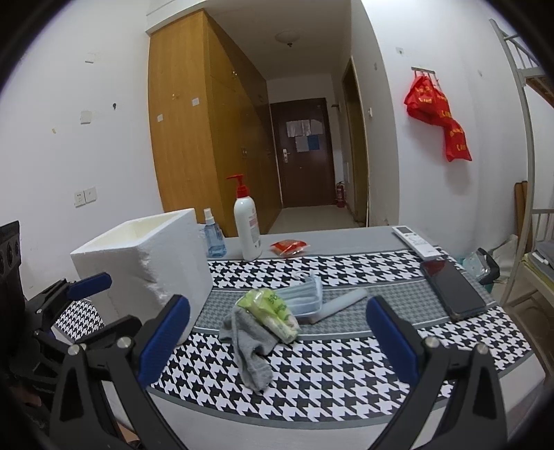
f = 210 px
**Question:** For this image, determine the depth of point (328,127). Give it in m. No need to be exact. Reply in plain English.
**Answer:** The camera is 3.4 m from point (328,127).

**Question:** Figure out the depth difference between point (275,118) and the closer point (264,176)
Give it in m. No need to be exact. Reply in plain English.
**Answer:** The gap is 0.6 m.

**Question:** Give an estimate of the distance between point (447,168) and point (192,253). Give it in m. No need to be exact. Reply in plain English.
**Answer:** roughly 1.6 m

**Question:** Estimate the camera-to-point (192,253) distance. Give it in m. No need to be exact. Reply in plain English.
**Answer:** I'd say 0.3 m.

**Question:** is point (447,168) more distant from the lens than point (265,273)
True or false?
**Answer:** true

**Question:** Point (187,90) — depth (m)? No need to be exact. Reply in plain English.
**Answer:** The camera is 1.3 m from point (187,90).

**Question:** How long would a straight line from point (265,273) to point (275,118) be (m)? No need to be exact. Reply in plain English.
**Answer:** ~3.8 m

